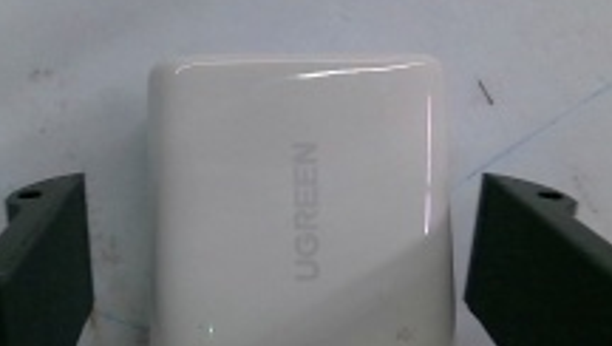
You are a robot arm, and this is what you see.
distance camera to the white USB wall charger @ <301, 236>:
9.7 centimeters
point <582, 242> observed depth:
7.9 centimeters
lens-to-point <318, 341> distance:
9.6 centimeters
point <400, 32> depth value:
12.7 centimeters
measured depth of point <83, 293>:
9.7 centimeters
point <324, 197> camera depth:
9.8 centimeters
